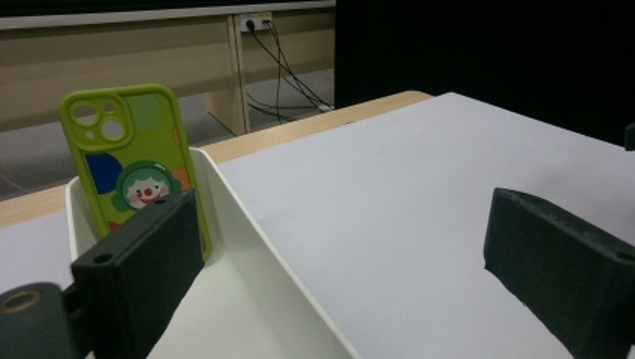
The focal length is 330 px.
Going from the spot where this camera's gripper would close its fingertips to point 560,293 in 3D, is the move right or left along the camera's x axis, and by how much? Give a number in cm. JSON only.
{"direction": "right", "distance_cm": 4.5}

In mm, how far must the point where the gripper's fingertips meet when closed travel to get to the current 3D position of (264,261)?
101

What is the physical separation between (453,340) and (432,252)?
9.1 centimetres

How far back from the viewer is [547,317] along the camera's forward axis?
7.6 cm

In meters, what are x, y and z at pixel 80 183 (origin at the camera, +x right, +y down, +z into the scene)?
(-0.170, 0.002, 0.231)

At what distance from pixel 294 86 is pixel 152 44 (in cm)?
103.9

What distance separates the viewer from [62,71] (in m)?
1.31

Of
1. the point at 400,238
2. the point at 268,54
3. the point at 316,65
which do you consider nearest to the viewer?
the point at 400,238

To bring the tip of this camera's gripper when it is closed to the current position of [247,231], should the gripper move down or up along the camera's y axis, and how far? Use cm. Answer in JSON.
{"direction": "down", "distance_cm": 2.5}

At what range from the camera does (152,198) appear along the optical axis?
0.824 feet

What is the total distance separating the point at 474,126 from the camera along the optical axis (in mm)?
549

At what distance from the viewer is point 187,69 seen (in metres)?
1.57

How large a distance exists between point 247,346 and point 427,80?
53.83 inches

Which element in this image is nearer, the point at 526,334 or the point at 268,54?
the point at 526,334

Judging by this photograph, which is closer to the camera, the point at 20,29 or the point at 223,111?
the point at 20,29

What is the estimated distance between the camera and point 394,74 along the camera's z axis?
4.939 feet

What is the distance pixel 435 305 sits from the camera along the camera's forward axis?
263 millimetres

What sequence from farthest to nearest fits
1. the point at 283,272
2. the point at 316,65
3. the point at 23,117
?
the point at 316,65
the point at 23,117
the point at 283,272

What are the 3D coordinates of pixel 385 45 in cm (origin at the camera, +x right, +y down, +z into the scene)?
(31.1, -61.0, 146.3)

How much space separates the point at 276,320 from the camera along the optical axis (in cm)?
21.1

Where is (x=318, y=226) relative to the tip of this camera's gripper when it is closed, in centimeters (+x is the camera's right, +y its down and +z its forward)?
(-0.8, 4.1, 22.8)

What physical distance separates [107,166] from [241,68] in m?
1.58

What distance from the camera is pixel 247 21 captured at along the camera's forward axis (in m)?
1.57

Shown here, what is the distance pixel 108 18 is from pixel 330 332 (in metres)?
1.59

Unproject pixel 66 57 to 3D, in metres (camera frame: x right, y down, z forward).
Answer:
(-1.004, -0.494, 1.292)

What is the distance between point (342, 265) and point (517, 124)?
1.479 feet
